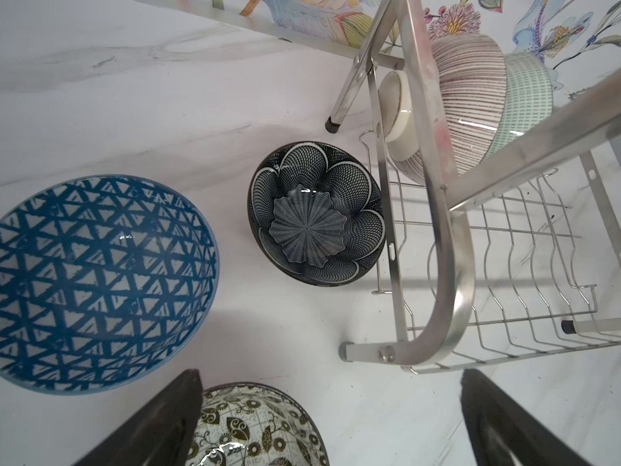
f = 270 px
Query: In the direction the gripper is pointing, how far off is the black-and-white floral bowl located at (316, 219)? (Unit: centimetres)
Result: 17.5 cm in the pointing direction.
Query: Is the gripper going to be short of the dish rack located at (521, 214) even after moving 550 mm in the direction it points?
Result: nope
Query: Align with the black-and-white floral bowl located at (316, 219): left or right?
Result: It's left for the black-and-white floral bowl located at (316, 219).
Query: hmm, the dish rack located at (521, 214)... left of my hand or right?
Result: Looks like right.
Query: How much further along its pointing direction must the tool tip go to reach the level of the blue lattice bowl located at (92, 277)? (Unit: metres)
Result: 0.095 m ahead.
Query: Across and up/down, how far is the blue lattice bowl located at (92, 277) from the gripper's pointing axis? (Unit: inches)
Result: Aligning the claw with the blue lattice bowl located at (92, 277) in the end effector's frame takes 6.5 in to the left and 0.9 in down.
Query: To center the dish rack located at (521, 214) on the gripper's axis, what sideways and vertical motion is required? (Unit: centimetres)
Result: In the gripper's own frame, pointing the fingers straight at the dish rack located at (521, 214) calls for a shift of 27.5 cm to the right and 6.3 cm down.
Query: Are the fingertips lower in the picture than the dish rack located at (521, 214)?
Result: Yep.
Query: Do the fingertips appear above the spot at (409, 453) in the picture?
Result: Yep.
